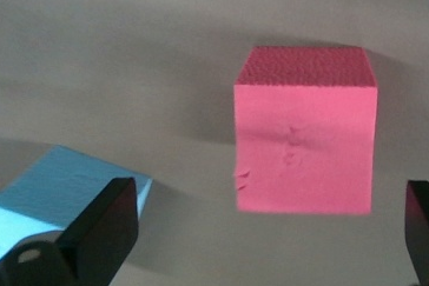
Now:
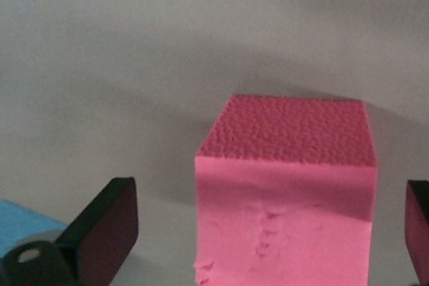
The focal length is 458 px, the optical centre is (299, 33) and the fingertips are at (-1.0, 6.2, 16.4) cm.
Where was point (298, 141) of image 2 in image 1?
[313, 73]
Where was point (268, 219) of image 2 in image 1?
[292, 133]
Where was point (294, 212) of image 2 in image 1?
[312, 127]
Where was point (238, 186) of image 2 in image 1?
[268, 107]
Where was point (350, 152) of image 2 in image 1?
[355, 79]
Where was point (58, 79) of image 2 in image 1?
[104, 39]
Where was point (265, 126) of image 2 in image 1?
[285, 65]
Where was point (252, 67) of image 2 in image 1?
[270, 26]
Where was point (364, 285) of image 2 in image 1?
[369, 185]
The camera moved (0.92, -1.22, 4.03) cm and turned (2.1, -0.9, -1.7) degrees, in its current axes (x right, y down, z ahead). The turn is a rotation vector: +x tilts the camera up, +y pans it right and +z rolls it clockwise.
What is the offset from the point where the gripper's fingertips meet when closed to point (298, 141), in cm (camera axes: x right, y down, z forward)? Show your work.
Same point in image 1: (313, 73)
Lens distortion: small
Corrected for the turn = (313, 73) rotated by (-2.1, 0.9, 1.7) degrees = (319, 91)
Shift in y = 91 - 141 = -50 px
Pixels from centre = 91 - 33 = 58 px
Depth = (focal length * move down - pixels from centre * move ahead) / shift = (458 * (-1.22) - 58 * 4.03) / (-50) = (-558.76 - 233.74) / (-50) = -792.5 / (-50) = 15.8 cm
Right of the camera = (x - centre x) * depth / focal length = (298 - 299) * 15.8 / 458 = 0.0 cm
Down from the camera = (y - centre y) * depth / focal length = (141 - 33) * 15.8 / 458 = 3.7 cm
Offset = (right, down, depth) - fingertips = (0.0, 3.7, 15.8) - (-1.0, 6.2, 16.4) = (1.0, -2.5, -0.6) cm
Between the fingers? no
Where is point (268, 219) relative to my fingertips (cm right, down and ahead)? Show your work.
Same point in image 1: (292, 133)
Lens distortion: small
Corrected for the turn = (292, 133) rotated by (-2.1, 0.9, 1.7) degrees = (296, 151)
Shift in y = 151 - 219 = -68 px
Pixels from centre = 151 - 33 = 118 px
Depth = (focal length * move down - pixels from centre * move ahead) / shift = (458 * (-1.22) - 118 * 4.03) / (-68) = (-558.76 - 475.54) / (-68) = -1034.3 / (-68) = 15.2 cm
Right of the camera = (x - centre x) * depth / focal length = (268 - 299) * 15.2 / 458 = -1.0 cm
Down from the camera = (y - centre y) * depth / focal length = (219 - 33) * 15.2 / 458 = 6.2 cm
Offset = (right, down, depth) - fingertips = (-1.0, 6.2, 15.2) - (-1.0, 6.2, 16.4) = (0.0, 0.0, -1.2) cm
Between the fingers? yes
